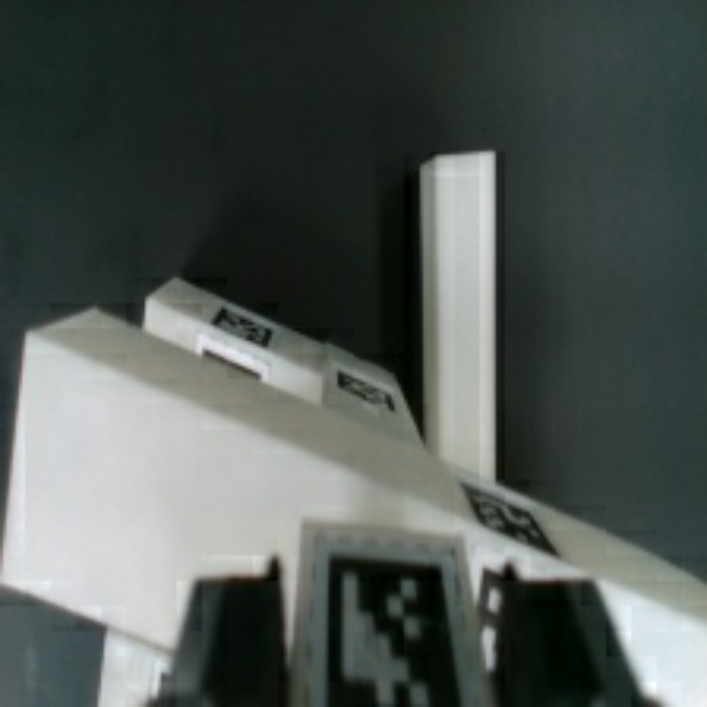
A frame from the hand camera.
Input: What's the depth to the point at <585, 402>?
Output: The z-distance from the camera to the point at <585, 402> is 8.2 inches.
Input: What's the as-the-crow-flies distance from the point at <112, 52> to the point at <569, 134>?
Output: The distance of the point at <112, 52> from the point at <569, 134> is about 7.0 inches.
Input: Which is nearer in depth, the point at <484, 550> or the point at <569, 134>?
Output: Looking at the point at <484, 550> and the point at <569, 134>, the camera sits closer to the point at <484, 550>.
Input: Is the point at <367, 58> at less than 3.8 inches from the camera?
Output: no
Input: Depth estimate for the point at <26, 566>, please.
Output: The camera is separated from the point at <26, 566> by 3.9 inches.
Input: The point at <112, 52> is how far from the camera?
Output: The scene depth at the point at <112, 52> is 7.4 inches.
